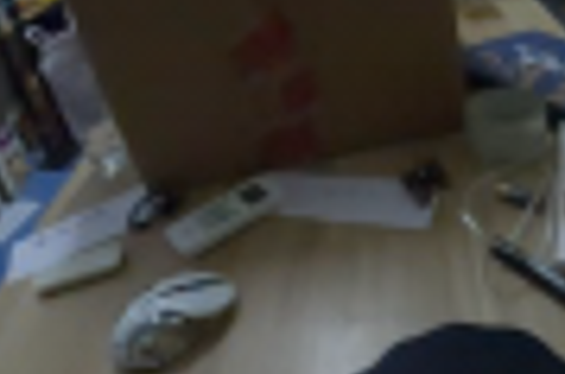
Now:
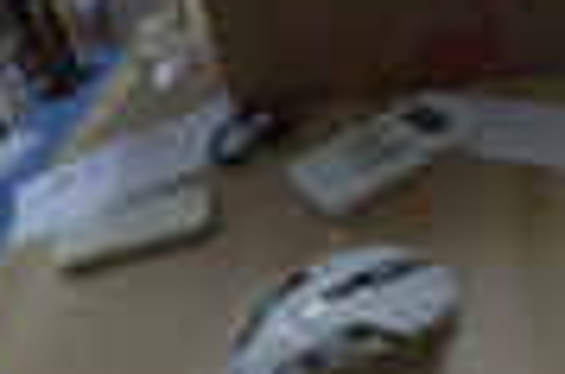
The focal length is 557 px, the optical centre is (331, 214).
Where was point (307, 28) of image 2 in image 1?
[183, 137]
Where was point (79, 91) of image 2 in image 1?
[75, 162]
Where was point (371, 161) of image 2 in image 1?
[213, 223]
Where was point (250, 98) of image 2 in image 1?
[155, 185]
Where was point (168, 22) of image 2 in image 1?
[108, 130]
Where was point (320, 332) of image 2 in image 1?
[149, 315]
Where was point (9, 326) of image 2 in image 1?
[3, 328]
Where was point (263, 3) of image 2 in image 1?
[153, 123]
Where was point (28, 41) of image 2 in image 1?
[27, 115]
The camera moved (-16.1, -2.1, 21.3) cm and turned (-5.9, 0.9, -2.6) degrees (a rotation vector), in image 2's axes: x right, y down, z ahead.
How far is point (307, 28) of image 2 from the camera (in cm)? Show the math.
In image 1: (183, 137)
Lens distortion: too large to triangulate
Depth by eye ≈ 41.1 cm
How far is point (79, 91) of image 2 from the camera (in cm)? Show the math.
In image 1: (75, 162)
Lens distortion: too large to triangulate
Depth by eye ≈ 228.8 cm
